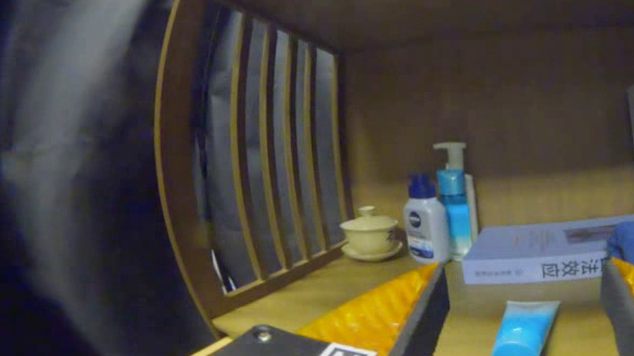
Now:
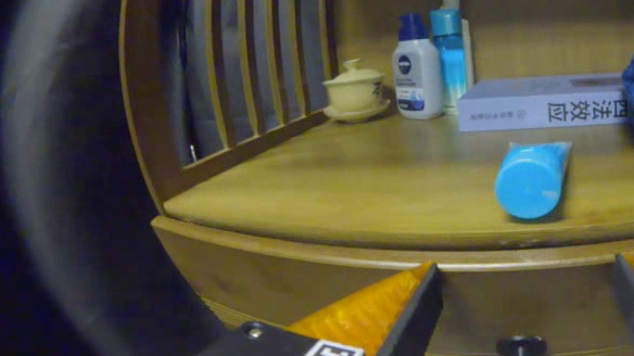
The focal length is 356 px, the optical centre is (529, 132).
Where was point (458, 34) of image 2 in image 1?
[463, 192]
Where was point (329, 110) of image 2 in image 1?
[347, 249]
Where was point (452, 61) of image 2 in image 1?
[457, 215]
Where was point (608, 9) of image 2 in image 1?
[601, 156]
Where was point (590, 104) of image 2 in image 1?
[579, 263]
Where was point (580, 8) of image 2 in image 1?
[574, 156]
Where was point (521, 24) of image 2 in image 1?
[520, 173]
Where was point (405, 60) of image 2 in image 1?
[415, 215]
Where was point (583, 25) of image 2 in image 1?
[577, 172]
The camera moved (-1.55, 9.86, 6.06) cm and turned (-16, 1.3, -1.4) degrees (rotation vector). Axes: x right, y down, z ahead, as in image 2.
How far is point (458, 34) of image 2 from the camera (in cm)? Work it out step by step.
In image 1: (463, 192)
Lens distortion: too large to triangulate
Depth ≈ 45.9 cm
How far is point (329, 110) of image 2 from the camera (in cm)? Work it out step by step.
In image 1: (347, 249)
Lens distortion: too large to triangulate
Depth ≈ 45.2 cm
